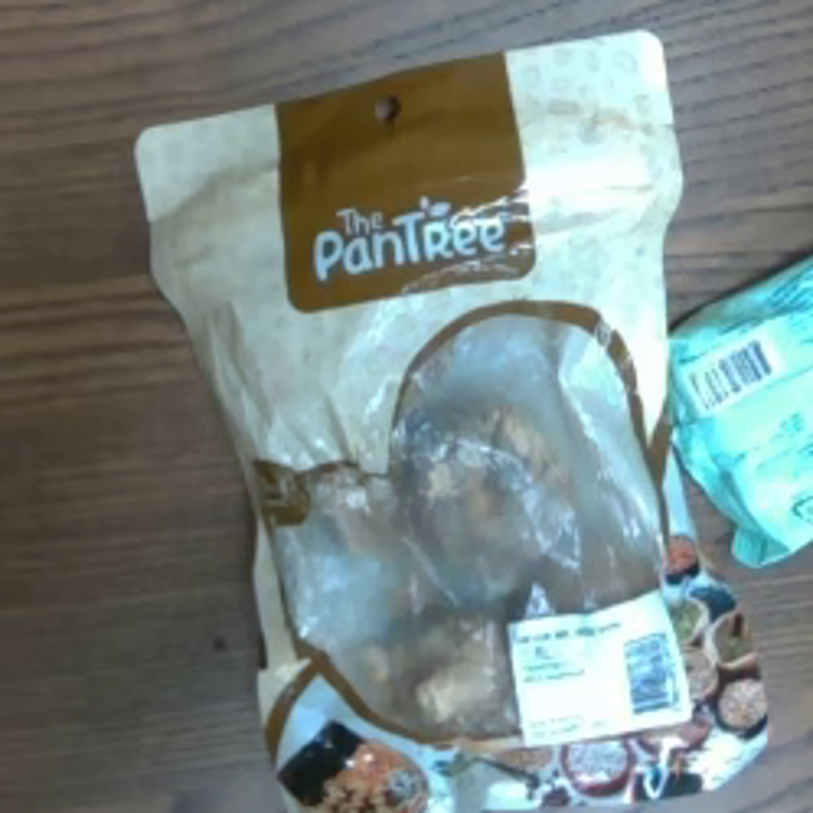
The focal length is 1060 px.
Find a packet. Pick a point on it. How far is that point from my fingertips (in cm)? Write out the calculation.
Where the fingertips would meet: at (448, 691), depth ≈ 9.5 cm
Packet: at (406, 220), depth ≈ 29.0 cm
Ahead = object depth - fingertip depth = 29.0 - 9.5 = 19.5 cm
Right of the fingertips ≈ -1.3 cm
Down from the fingertips ≈ -6.0 cm
Distance = √(ahead² + right² + down²) = √(19.5² + (-1.3)² + (-6.0)²) = 20.4 cm
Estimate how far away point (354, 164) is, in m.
0.297
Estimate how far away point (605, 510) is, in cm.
30.8
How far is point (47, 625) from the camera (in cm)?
32.2
